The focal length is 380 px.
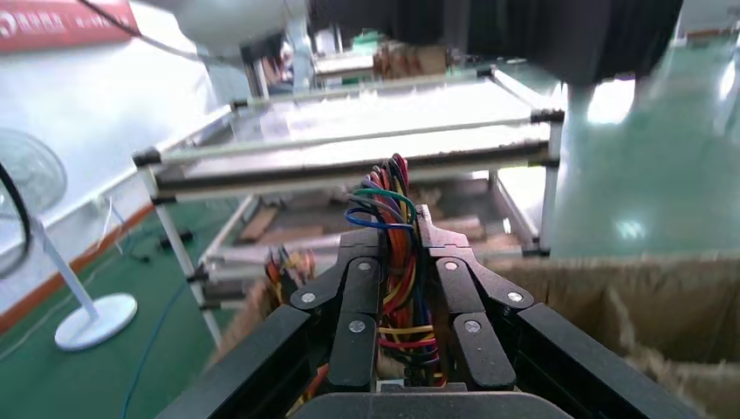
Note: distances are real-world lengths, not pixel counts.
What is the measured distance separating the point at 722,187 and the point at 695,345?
2.800m

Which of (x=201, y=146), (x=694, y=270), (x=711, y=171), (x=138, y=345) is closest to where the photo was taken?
(x=694, y=270)

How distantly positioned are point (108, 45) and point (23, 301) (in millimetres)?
1810

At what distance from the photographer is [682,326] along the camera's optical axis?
0.302 m

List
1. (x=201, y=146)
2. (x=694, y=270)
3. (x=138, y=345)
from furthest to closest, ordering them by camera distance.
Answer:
1. (x=138, y=345)
2. (x=201, y=146)
3. (x=694, y=270)

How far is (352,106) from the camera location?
1.395 meters

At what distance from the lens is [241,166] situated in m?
1.050

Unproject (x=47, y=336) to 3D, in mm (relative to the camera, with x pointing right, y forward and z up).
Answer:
(-1687, 1956, -636)

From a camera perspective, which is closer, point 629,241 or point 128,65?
point 629,241

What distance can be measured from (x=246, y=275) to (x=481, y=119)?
0.855 metres

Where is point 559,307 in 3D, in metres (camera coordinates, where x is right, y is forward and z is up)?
(0.152, 0.308, -0.076)

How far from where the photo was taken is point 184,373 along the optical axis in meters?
1.631

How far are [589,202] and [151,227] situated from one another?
121.32 inches

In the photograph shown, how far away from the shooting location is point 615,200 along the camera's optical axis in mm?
2364

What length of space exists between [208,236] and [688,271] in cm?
265.0

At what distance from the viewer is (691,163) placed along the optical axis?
2632 millimetres

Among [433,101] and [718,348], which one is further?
[433,101]

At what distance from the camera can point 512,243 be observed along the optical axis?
123.5cm

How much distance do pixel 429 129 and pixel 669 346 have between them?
730 millimetres

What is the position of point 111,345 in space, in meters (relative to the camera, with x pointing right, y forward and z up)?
(-1.277, 1.841, -0.641)

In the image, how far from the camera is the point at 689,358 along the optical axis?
1.030ft

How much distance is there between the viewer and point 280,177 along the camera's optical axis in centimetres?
101.0

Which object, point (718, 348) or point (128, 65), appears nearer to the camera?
point (718, 348)
